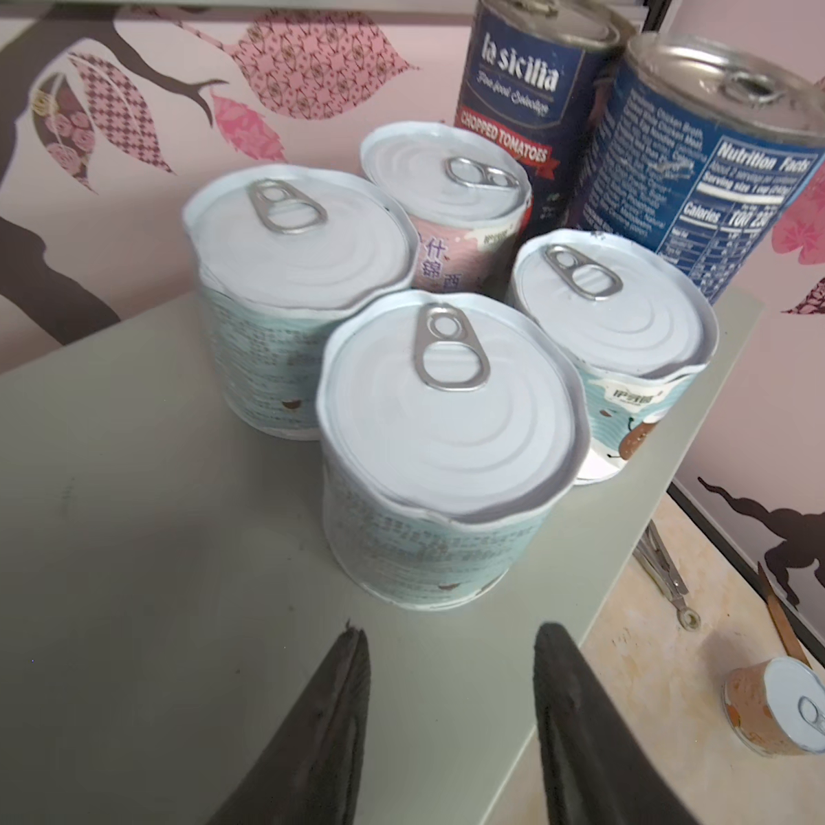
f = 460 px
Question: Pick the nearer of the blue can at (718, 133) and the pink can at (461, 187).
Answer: blue can

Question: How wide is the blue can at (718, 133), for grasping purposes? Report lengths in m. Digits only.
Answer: 0.077

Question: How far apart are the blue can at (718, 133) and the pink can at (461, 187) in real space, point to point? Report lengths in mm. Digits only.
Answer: 94

